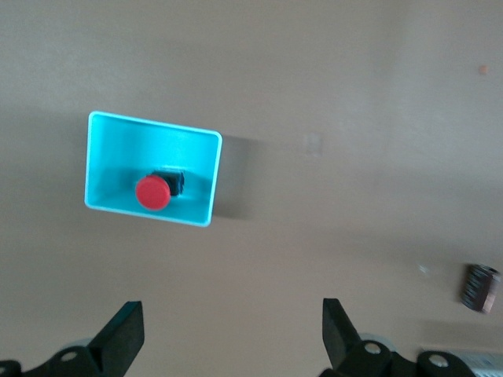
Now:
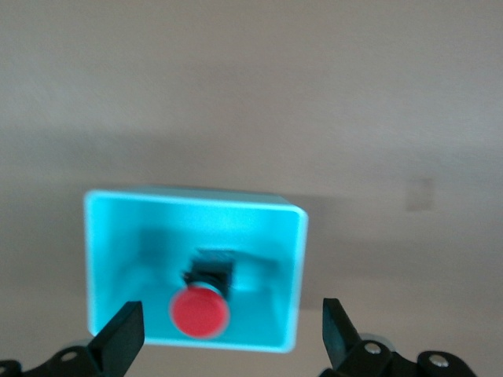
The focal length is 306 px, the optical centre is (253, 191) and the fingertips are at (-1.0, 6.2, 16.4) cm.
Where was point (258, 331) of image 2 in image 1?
[191, 215]
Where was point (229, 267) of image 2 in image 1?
[177, 175]
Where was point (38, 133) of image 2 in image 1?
[57, 75]
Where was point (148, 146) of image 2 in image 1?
[132, 92]
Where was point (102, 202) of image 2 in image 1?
[99, 118]
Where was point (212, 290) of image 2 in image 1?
[162, 180]
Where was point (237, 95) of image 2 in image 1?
[195, 64]
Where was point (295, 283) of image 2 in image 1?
[213, 183]
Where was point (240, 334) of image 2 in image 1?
[178, 216]
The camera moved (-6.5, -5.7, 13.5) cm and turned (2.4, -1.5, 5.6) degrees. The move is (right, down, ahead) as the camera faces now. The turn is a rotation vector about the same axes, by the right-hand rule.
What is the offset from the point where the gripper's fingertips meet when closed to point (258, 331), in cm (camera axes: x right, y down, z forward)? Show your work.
In image 1: (191, 215)
Lens distortion: small
Without the rotation = (191, 215) rotated by (-2.4, 1.5, -5.6) degrees = (202, 233)
Shift in y = 233 - 331 = -98 px
Pixels from centre = 233 - 191 = 42 px
Depth = (focal length * move down - pixels from centre * move ahead) / shift = (306 * (-5.7) - 42 * 13.5) / (-98) = (-1744.2 - 567) / (-98) = -2311.2 / (-98) = 23.6 cm
Right of the camera = (x - centre x) * depth / focal length = (258 - 253) * 23.6 / 306 = 0.4 cm
Down from the camera = (y - centre y) * depth / focal length = (331 - 191) * 23.6 / 306 = 10.8 cm
Offset = (right, down, depth) - fingertips = (0.4, 10.8, 23.6) - (-1.0, 6.2, 16.4) = (1.4, 4.6, 7.2) cm
Between the fingers? no
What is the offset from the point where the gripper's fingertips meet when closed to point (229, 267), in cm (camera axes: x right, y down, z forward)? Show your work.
In image 1: (177, 175)
Lens distortion: small
Without the rotation = (177, 175) rotated by (-2.4, 1.5, -5.6) degrees = (185, 195)
Shift in y = 195 - 267 = -72 px
Pixels from centre = 195 - 191 = 4 px
Depth = (focal length * move down - pixels from centre * move ahead) / shift = (306 * (-5.7) - 4 * 13.5) / (-72) = (-1744.2 - 54) / (-72) = -1798.2 / (-72) = 25.0 cm
Right of the camera = (x - centre x) * depth / focal length = (229 - 253) * 25.0 / 306 = -2.0 cm
Down from the camera = (y - centre y) * depth / focal length = (267 - 191) * 25.0 / 306 = 6.2 cm
Offset = (right, down, depth) - fingertips = (-2.0, 6.2, 25.0) - (-1.0, 6.2, 16.4) = (-1.0, 0.0, 8.6) cm
Between the fingers? no
